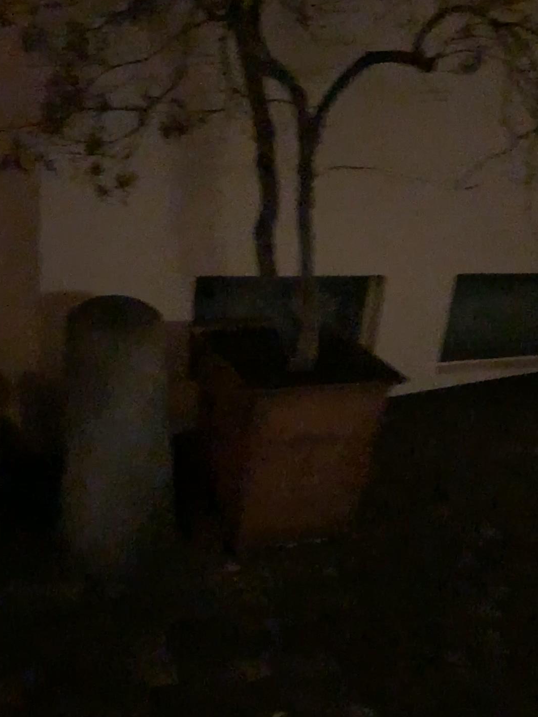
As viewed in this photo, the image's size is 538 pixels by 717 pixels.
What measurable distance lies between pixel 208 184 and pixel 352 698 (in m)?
1.58

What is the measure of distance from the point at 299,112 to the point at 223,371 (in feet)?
2.47

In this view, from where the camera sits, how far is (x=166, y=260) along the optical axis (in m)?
2.60

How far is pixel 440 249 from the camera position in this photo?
10.1ft

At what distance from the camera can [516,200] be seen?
3.13 metres

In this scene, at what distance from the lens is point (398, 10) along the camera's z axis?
2.01m

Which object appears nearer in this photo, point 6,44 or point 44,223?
point 6,44

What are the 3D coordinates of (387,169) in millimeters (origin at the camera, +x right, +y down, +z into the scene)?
(407, -650, 2786)

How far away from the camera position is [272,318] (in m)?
2.77

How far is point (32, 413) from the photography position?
261cm

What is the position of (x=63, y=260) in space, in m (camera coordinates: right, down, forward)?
(-0.63, -0.30, 2.50)

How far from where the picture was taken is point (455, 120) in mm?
2826

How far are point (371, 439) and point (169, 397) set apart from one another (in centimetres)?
92

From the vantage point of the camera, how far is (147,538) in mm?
2343

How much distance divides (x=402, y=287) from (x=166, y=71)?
4.44 ft

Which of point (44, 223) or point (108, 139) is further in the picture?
point (44, 223)

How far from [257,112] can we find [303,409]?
0.79 meters

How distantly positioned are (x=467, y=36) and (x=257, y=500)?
4.50 ft

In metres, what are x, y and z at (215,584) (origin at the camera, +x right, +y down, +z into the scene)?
(-0.15, 0.65, 2.32)

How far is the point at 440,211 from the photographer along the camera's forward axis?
9.84 feet
